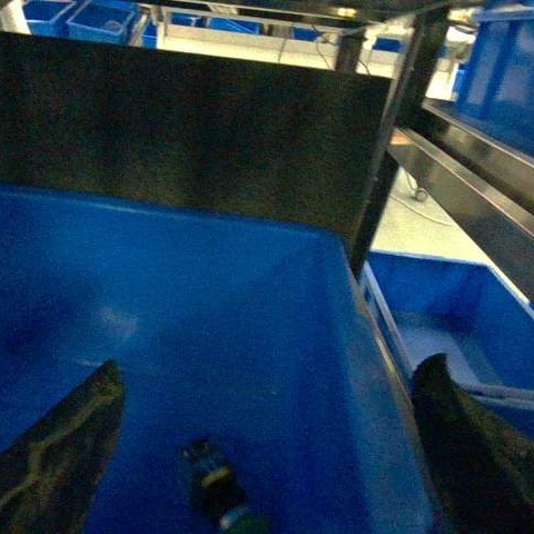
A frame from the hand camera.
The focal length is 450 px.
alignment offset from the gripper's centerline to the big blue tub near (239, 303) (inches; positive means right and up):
(-0.1, -4.9)
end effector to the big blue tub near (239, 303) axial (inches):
8.5
